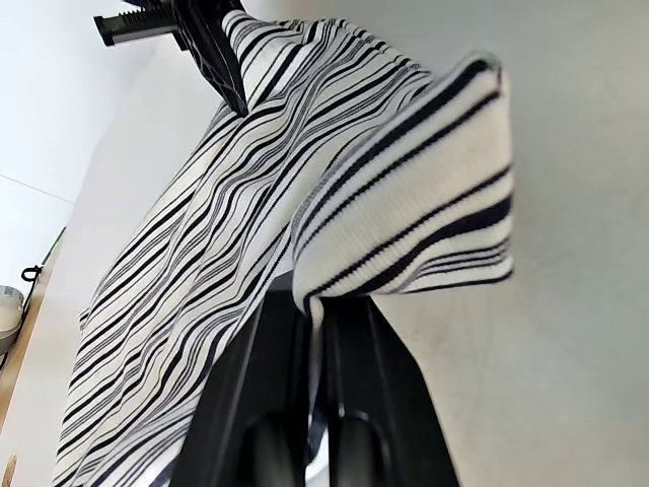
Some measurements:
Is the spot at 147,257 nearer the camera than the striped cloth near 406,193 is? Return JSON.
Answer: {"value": false}
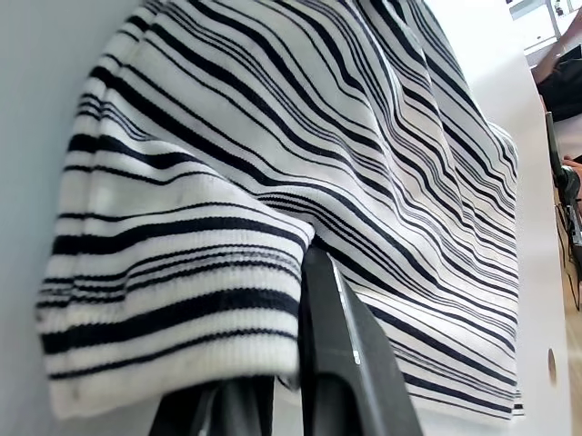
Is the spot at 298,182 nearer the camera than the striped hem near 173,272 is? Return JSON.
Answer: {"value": false}
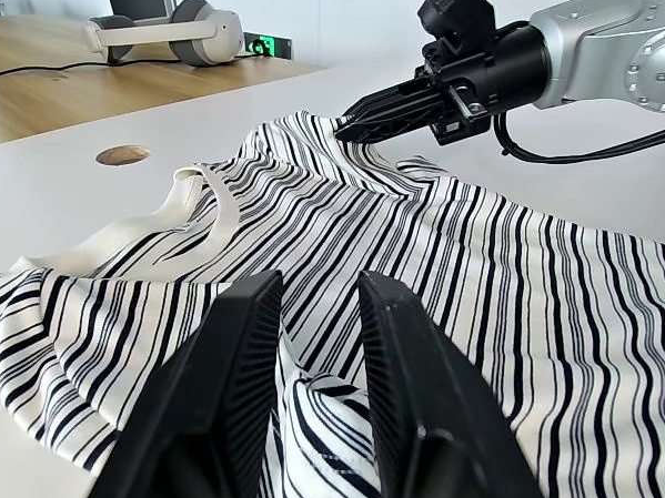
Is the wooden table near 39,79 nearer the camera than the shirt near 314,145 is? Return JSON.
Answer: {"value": false}
